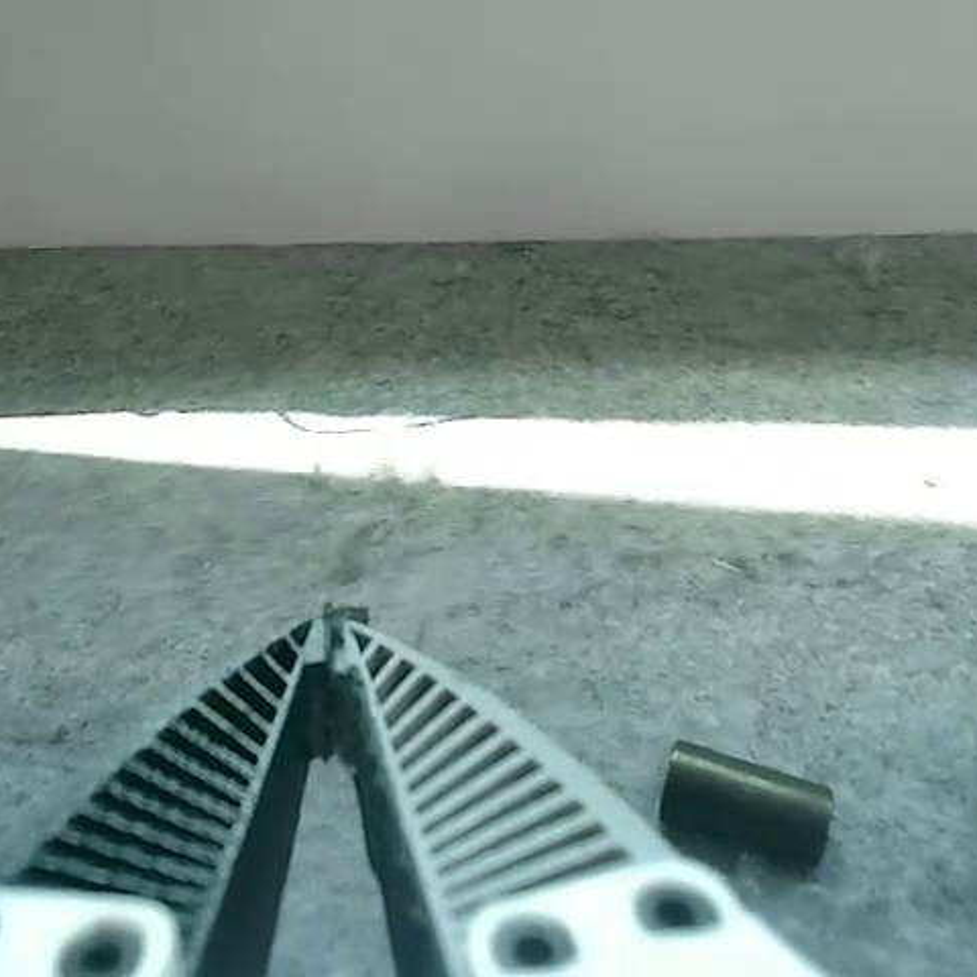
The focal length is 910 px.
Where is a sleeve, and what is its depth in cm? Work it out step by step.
Location: (748, 800)
Endpoints: (733, 853), (759, 765)
Span in the image = √((759 - 733)² + (853 - 765)²) = 92 px
True span ≈ 2.1 cm
Distance = focal length · true span / span in the image = 910 · 2.1 / 92 = 20.8 cm
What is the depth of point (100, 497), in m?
0.322
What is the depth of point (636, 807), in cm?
21.7
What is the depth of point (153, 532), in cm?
30.5
